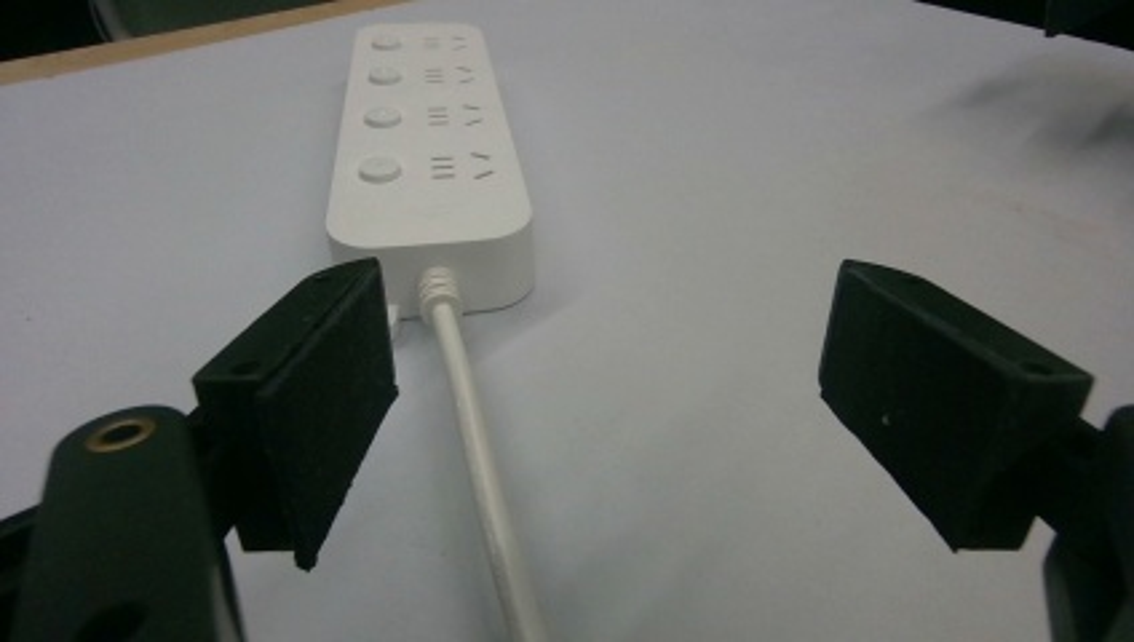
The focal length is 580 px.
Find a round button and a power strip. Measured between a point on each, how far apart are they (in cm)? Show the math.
Round button: pixel (381, 167), depth ≈ 21.1 cm
Power strip: pixel (431, 207), depth ≈ 19.8 cm
Offset across the image ≈ 2.8 cm
Depth offset = 21.1 − 19.8 = 1.3 cm
Distance = √(offset across the image² + depth offset²) = √(2.8² + 1.3²) = 3.1 cm
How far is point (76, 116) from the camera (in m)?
0.297
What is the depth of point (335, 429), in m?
0.084
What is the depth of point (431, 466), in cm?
16.0
